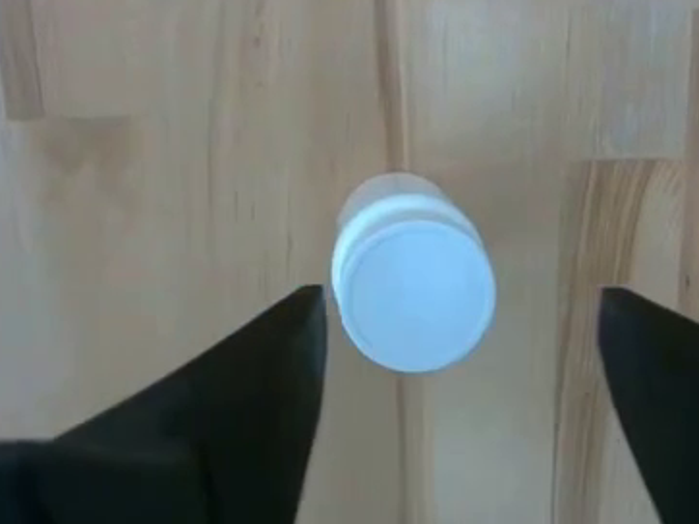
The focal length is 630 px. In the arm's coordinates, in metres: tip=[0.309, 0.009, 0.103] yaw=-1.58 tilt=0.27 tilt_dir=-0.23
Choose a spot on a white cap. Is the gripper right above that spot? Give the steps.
White cap: pixel (414, 294)
Where the gripper would land: (445, 278)
Error right in the image ≈ -0.007 m
Error up in the image ≈ -0.004 m
Image right, in the arm's axes = (cos(yaw), sin(yaw)) = (cos(-1.58), sin(-1.58)) = (-0.009, -1.000)
Image up, in the arm's axes = (-sin(yaw), cos(yaw)) = (1.000, -0.009)
Move = error right · image right + error up · image up = -0.007 · (-0.009, -1.000) + (-0.004) · (1.000, -0.009) = (-0.004, 0.007) m
Goal = tip + move = (0.309, 0.009) + (-0.004, 0.007) = (0.305, 0.016) m
Length of the move = √((-0.004)² + 0.007²) = 0.008 m
Lined up (within 0.02 m)? 0.008 < 0.02, so yes
